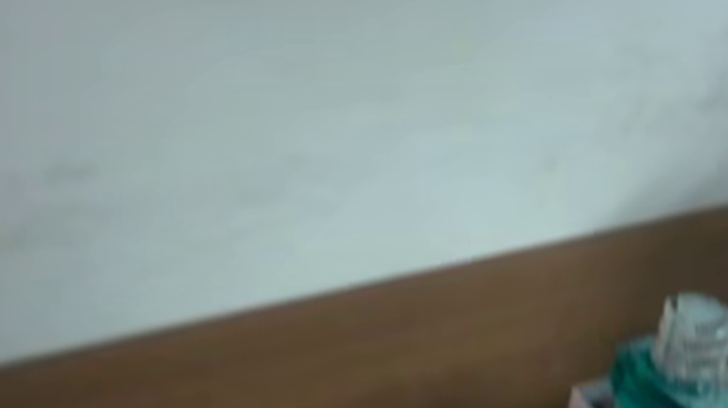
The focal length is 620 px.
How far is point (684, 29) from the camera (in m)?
0.613
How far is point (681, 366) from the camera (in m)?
0.305
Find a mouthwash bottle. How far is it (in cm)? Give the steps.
Location: (669, 385)
Edge pixels: (612, 384), (725, 375)
Size in pixels = sqrt((725 - 612)**2 + (384 - 375)**2) = 113 px
Physical size ~ 5.9 cm
Depth = focal length * physical size / size in pixels = 620 * 5.9 / 113 = 32.4 cm
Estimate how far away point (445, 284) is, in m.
0.640
